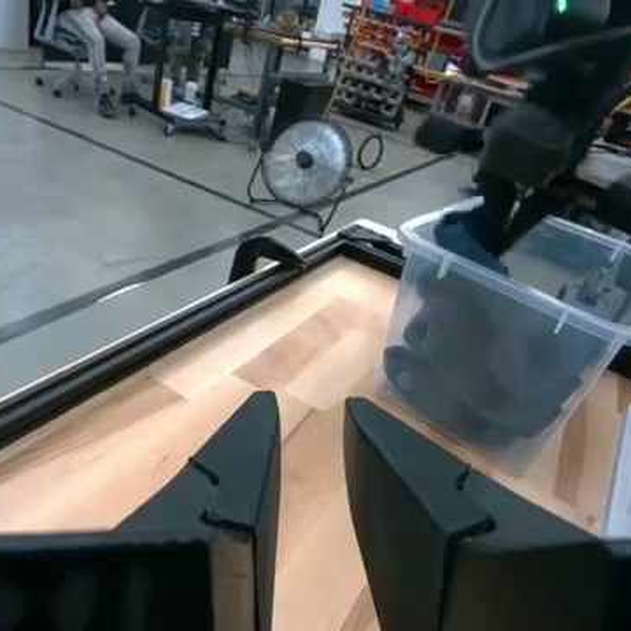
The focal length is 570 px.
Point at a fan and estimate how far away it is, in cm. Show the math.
Pixel: (300, 169)
Edge pixels: (264, 150), (346, 186)
Apparent size = sqrt((346 - 264)**2 + (186 - 150)**2) = 90 px
Physical size ~ 52.5 cm
Distance = focal length * physical size / apparent size = 570 * 52.5 / 90 = 332.5 cm
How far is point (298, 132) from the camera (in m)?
3.18
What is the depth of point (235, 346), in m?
0.53
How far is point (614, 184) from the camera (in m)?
0.39
